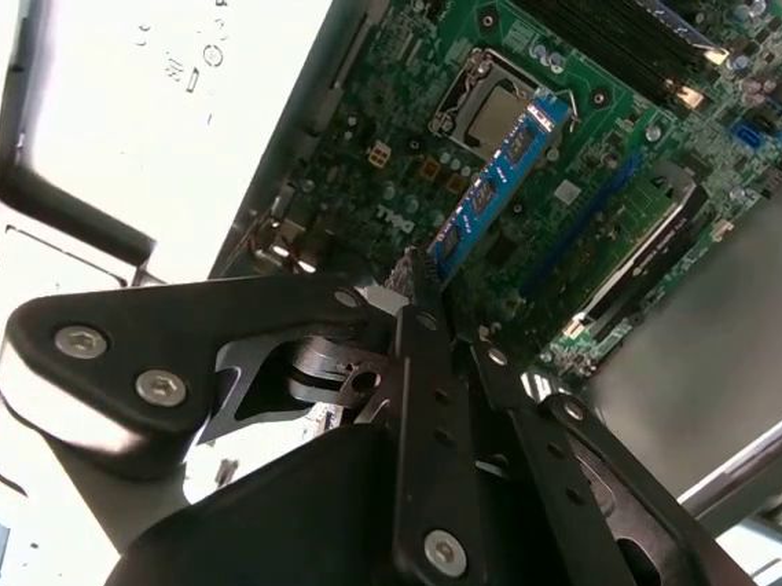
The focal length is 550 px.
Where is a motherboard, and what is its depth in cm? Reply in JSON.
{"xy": [691, 106], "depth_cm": 28.2}
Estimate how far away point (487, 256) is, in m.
0.35
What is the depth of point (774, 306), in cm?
28.5
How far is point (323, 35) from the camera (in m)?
0.18
